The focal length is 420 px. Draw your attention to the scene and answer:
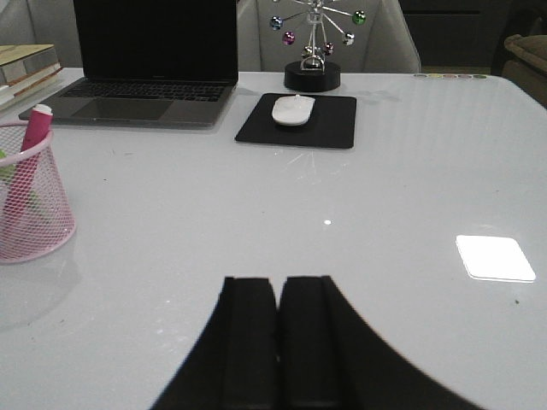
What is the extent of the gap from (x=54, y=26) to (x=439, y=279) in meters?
1.182

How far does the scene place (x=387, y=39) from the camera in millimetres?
918

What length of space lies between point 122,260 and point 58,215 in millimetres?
76

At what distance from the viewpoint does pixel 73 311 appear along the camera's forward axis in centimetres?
32.6

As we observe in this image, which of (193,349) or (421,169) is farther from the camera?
(421,169)

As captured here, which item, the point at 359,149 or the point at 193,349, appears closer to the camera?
the point at 193,349

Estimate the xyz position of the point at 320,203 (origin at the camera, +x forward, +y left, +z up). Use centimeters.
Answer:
(45.0, -5.4, -0.9)

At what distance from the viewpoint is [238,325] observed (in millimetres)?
92

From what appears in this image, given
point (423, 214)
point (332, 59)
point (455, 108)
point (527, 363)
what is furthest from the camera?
point (332, 59)

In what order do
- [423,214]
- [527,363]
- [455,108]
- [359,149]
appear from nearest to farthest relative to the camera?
[527,363] < [423,214] < [359,149] < [455,108]

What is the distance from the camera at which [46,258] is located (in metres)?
0.378

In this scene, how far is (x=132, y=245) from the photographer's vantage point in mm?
392

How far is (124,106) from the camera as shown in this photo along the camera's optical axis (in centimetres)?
67.7

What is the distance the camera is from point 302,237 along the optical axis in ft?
1.317

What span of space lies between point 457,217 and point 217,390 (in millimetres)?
407

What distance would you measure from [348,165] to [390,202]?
90 millimetres

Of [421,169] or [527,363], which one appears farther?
[421,169]

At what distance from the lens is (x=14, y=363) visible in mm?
286

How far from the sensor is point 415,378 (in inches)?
2.83

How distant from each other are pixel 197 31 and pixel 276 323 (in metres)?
0.754

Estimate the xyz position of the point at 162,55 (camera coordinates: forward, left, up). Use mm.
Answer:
(787, 201, 259)

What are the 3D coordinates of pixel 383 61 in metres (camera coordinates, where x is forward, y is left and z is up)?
(0.929, -0.247, 0.295)

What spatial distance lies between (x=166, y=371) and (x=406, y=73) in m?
0.758
